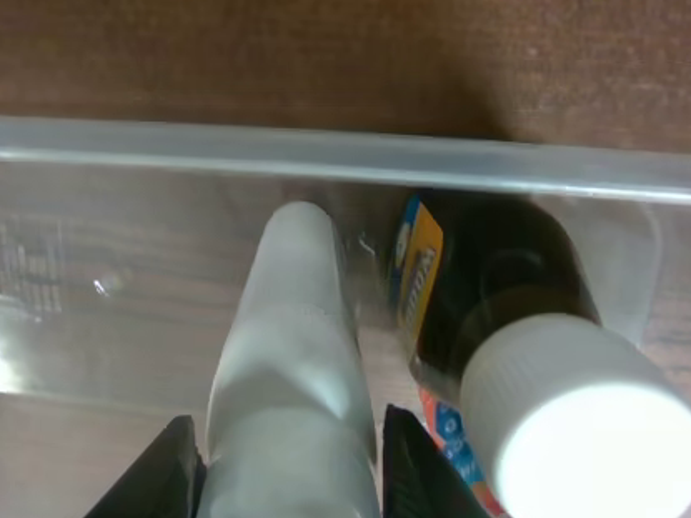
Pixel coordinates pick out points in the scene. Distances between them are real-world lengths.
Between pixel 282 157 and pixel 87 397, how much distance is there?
13.0cm

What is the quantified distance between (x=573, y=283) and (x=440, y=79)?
0.293 ft

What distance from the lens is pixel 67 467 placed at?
225 millimetres

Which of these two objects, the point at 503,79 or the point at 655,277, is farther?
the point at 655,277

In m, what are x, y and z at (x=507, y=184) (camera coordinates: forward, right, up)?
(0.184, 0.052, 0.025)

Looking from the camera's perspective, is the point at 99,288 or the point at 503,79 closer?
the point at 503,79

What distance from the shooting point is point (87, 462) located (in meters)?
0.225

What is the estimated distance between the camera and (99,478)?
227mm

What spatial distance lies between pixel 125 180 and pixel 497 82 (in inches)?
5.04

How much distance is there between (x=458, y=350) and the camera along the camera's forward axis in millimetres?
111

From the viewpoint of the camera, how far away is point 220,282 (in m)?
0.196

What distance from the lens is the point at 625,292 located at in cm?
19.8

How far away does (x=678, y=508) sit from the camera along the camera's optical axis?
84 millimetres

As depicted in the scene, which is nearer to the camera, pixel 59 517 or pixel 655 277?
pixel 655 277

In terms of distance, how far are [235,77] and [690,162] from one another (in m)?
0.146

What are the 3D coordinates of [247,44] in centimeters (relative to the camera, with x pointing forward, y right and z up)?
(17.0, -3.2, 6.9)

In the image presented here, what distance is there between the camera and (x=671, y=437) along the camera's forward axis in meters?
0.080
